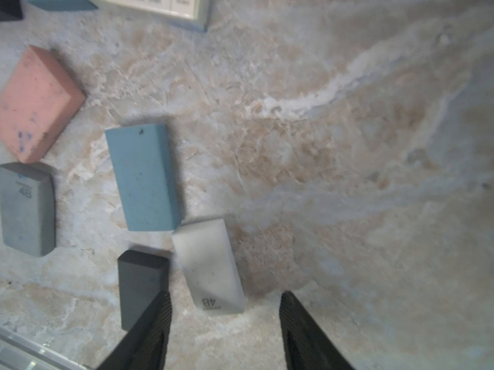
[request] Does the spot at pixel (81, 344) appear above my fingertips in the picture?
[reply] No.
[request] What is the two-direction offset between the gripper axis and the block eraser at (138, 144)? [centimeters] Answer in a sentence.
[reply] Aligning the claw with the block eraser at (138, 144) in the gripper's own frame takes 3.7 cm to the left and 6.3 cm up.
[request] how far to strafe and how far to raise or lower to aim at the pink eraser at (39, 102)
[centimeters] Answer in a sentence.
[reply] Getting the TCP in line with the pink eraser at (39, 102) takes 8.1 cm to the left and 7.8 cm up.
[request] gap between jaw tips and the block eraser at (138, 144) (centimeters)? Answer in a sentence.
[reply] Measured from the fingertips, the block eraser at (138, 144) is 7.6 cm away.
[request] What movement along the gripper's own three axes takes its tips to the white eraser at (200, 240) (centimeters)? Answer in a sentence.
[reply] My fingers reach the white eraser at (200, 240) once I move 1.3 cm to the left, 2.4 cm up and 1.2 cm forward.
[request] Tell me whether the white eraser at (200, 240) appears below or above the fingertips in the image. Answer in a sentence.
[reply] In the image, the white eraser at (200, 240) is above the fingertips.
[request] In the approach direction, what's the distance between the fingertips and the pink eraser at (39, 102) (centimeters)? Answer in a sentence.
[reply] Along the tool axis, the pink eraser at (39, 102) sits beyond the tool tip by 3.1 cm.
